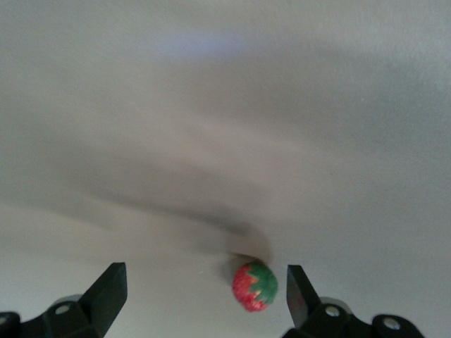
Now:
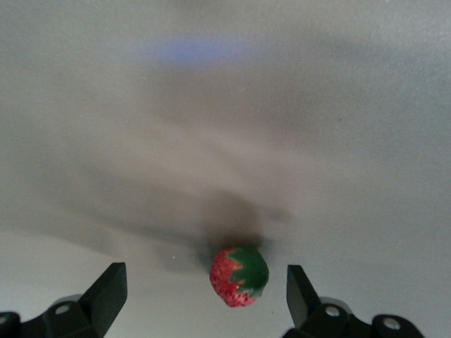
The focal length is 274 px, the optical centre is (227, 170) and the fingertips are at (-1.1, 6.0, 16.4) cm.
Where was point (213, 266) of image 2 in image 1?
[235, 280]
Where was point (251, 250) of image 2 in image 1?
[263, 266]
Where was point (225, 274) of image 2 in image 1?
[245, 286]
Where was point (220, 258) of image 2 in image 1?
[241, 273]
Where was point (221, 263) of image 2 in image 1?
[242, 278]
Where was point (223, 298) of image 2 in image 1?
[243, 305]
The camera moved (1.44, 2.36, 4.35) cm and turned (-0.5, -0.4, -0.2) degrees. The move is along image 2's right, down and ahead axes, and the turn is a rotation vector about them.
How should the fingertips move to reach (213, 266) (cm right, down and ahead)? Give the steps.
Same point in image 1: (235, 280)
Lens distortion: small
Without the rotation = (235, 280) rotated by (0.5, 0.4, 0.2) degrees = (237, 277)
Disparity in x = 237 − 213 = 24 px
Pixels from centre = 237 − 227 = 10 px
Depth = (focal length × move right − pixels from centre × move ahead) ÷ disparity = (274 × 1.44 − 10 × 4.35) ÷ 24 = (394.56 − 43.5) ÷ 24 = 351.06 ÷ 24 = 14.6 cm
Right of the camera = (x − centre x) × depth ÷ focal length = (213 − 227) × 14.6 ÷ 274 = -0.7 cm
Down from the camera = (y − centre y) × depth ÷ focal length = (266 − 170) × 14.6 ÷ 274 = 5.1 cm
From the fingertips = (right, down, depth) − fingertips = (-0.7, 5.1, 14.6) − (-1.1, 6.0, 16.4) = (0.4, -0.9, -1.8) cm
Between the fingers? yes
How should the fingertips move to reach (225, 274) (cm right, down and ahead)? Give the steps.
Same point in image 1: (245, 286)
Lens distortion: small
Without the rotation = (245, 286) rotated by (0.5, 0.4, 0.2) degrees = (246, 283)
Disparity in x = 246 − 225 = 21 px
Pixels from centre = 246 − 227 = 19 px
Depth = (focal length × move right − pixels from centre × move ahead) ÷ disparity = (274 × 1.44 − 19 × 4.35) ÷ 21 = (394.56 − 82.65) ÷ 21 = 311.91 ÷ 21 = 14.9 cm
Right of the camera = (x − centre x) × depth ÷ focal length = (225 − 227) × 14.9 ÷ 274 = -0.1 cm
Down from the camera = (y − centre y) × depth ÷ focal length = (274 − 170) × 14.9 ÷ 274 = 5.7 cm
From the fingertips = (right, down, depth) − fingertips = (-0.1, 5.7, 14.9) − (-1.1, 6.0, 16.4) = (1.0, -0.3, -1.5) cm
Between the fingers? yes
